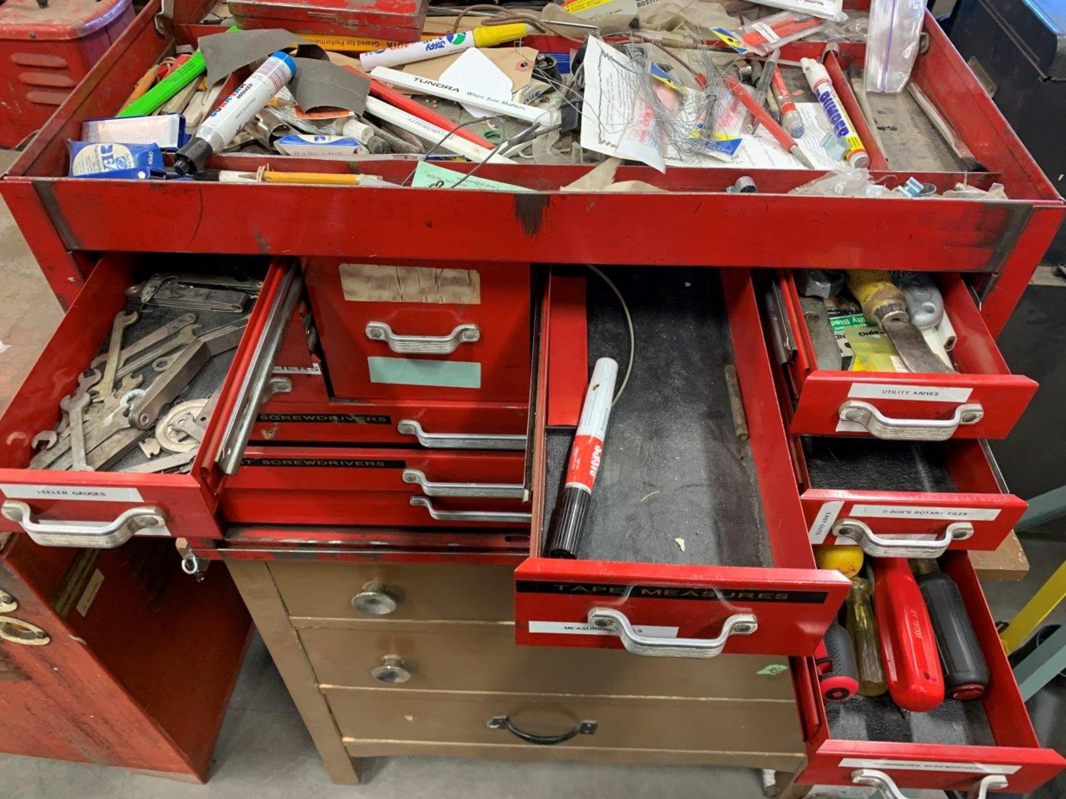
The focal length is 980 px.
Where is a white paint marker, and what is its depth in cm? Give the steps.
Location: (466, 97)
Endpoints: (370, 71), (558, 120)
Size in pixels = sqrt((558 - 370)**2 + (120 - 71)**2) = 194 px
Physical size ~ 13.4 cm
Distance from the camera = focal length * physical size / size in pixels = 980 * 13.4 / 194 = 67.7 cm
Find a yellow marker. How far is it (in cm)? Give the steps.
Location: (444, 46)
Endpoints: (360, 61), (528, 26)
Size in pixels = sqrt((528 - 360)**2 + (61 - 26)**2) = 172 px
Physical size ~ 12.3 cm
Distance from the camera = focal length * physical size / size in pixels = 980 * 12.3 / 172 = 70.1 cm
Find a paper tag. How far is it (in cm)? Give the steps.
Location: (928, 766)
Endpoints: (840, 762), (1019, 770)
Size in pixels = sqrt((1019 - 840)**2 + (770 - 762)**2) = 179 px
Physical size ~ 10.4 cm
Distance from the camera = focal length * physical size / size in pixels = 980 * 10.4 / 179 = 56.9 cm
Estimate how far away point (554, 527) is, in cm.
54.0
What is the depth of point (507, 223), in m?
0.572
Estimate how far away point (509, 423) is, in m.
0.745
